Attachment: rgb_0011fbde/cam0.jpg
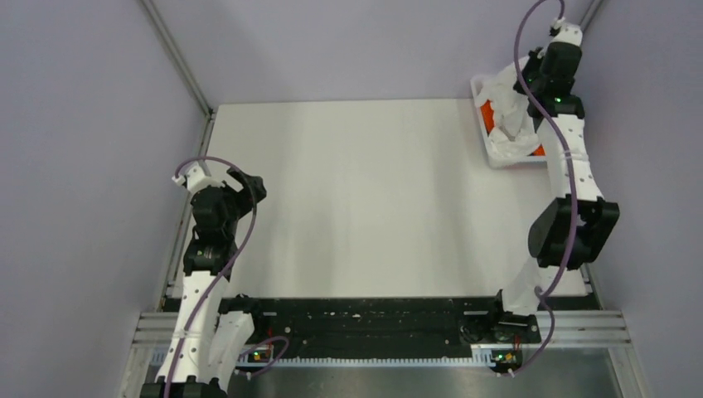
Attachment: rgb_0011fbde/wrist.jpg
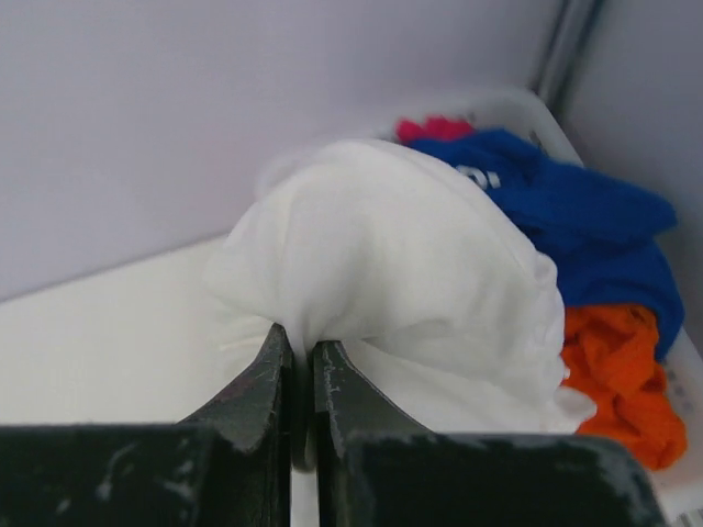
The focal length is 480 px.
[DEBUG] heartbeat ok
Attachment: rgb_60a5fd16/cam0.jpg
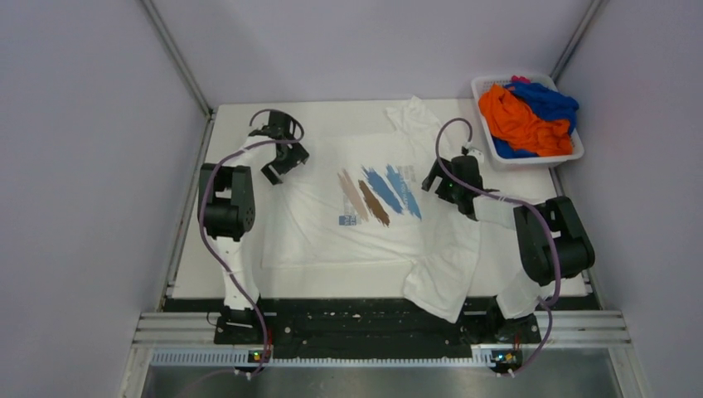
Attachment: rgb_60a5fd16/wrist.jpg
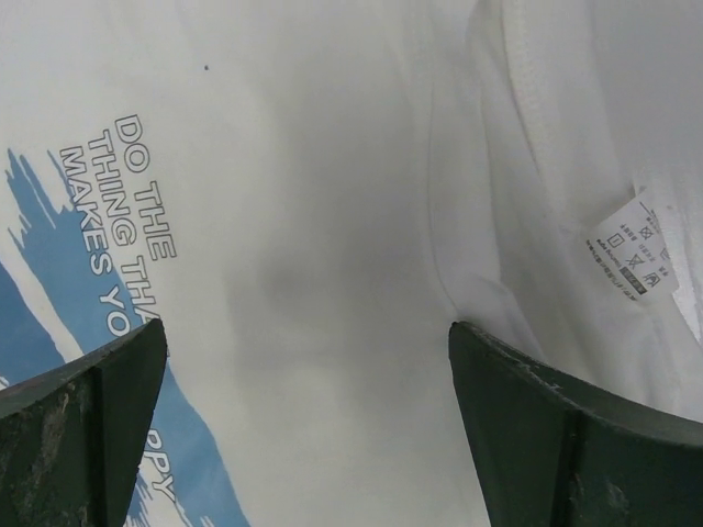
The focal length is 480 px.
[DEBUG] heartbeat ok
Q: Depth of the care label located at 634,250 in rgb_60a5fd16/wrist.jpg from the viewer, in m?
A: 0.138m
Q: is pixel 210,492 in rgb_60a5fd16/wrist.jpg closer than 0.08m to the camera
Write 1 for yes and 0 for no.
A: 0
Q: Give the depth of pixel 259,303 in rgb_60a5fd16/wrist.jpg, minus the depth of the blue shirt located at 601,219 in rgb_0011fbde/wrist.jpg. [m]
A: -0.159m
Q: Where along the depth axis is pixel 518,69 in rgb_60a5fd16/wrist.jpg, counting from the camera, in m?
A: 0.144m
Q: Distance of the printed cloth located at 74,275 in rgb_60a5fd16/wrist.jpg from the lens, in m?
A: 0.205m
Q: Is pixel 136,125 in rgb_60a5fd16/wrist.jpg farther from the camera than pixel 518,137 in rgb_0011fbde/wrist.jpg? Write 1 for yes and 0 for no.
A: 0
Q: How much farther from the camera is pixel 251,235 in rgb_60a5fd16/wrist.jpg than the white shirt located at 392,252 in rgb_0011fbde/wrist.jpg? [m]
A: 0.034m
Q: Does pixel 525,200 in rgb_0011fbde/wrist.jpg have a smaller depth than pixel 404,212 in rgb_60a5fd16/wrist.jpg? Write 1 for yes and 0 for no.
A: 0
